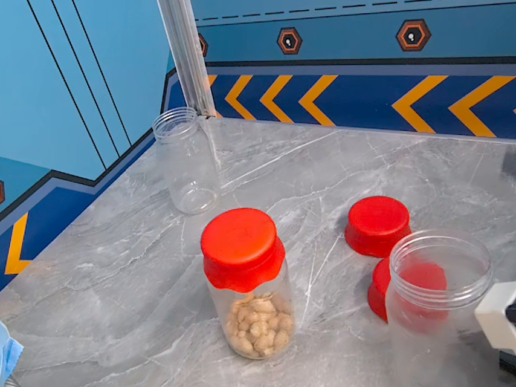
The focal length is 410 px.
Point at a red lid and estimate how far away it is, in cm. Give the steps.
Position in the image: (243, 248)
Opposite edges: (225, 211), (255, 287)
Apparent span = √((255 − 225)² + (287 − 211)²) = 82 px
Real span ≈ 6.9 cm
Distance = focal length × real span ÷ apparent span = 410 × 6.9 ÷ 82 = 34.5 cm
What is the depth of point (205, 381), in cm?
40.2
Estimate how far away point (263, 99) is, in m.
0.803
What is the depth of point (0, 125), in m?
0.559
